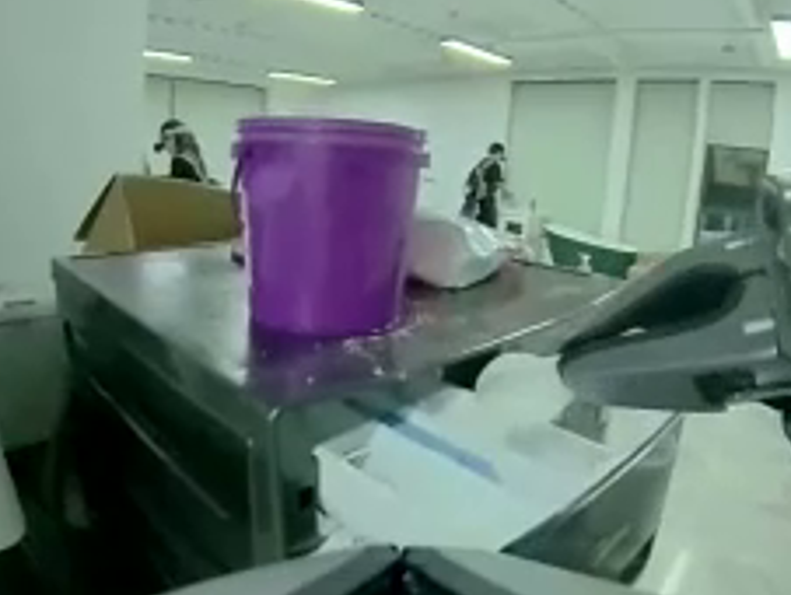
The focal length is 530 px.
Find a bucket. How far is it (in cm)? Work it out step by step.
Pixel: (327, 190)
Opposite edges: (246, 227), (407, 227)
Apparent size = 407 − 246 = 161 px
Real size ≈ 12.6 cm
Depth = focal length × real size / apparent size = 530 × 12.6 / 161 = 41.5 cm
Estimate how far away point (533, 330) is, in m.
0.457
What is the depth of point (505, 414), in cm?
27.3
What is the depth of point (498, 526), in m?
0.260
